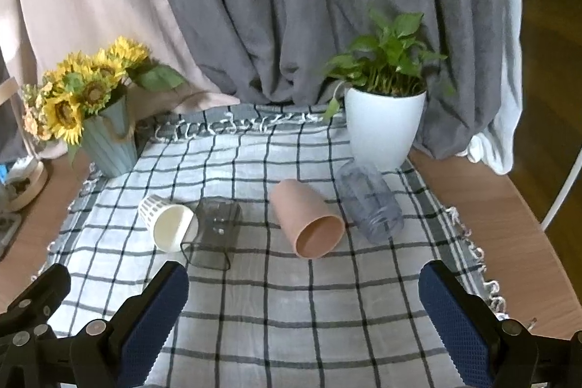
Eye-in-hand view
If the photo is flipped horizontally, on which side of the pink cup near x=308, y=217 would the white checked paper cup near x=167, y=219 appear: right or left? Right.
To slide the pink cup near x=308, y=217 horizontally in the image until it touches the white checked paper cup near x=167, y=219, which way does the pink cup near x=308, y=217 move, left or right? Left.
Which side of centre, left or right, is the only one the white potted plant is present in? Right.
